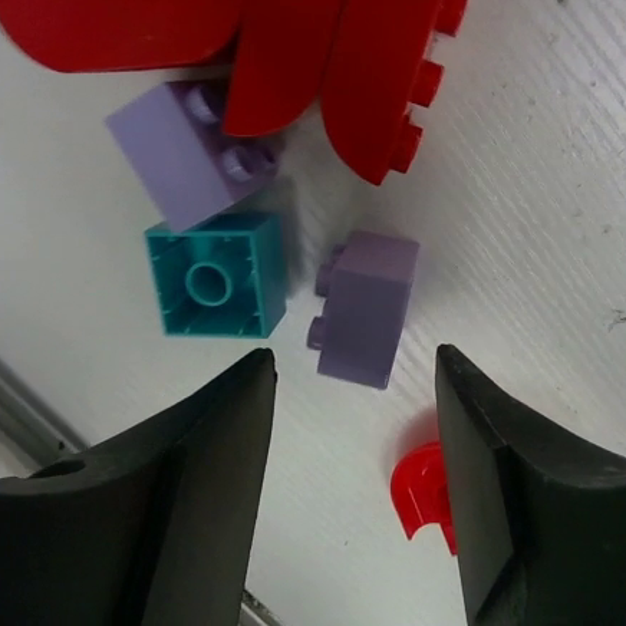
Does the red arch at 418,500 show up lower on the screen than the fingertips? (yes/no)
Yes.
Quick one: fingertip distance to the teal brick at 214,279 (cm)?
Looks like 5 cm.
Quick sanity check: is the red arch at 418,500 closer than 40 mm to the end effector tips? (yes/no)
no
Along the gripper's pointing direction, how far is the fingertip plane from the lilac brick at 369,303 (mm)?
I'd say 8 mm.
